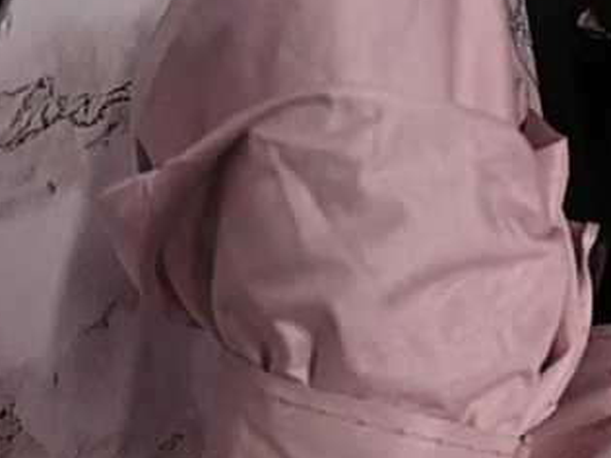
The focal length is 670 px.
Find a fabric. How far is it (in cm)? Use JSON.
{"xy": [340, 204], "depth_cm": 5.9}
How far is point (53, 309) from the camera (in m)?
0.12
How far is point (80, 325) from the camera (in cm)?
12.1
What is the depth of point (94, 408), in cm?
11.8
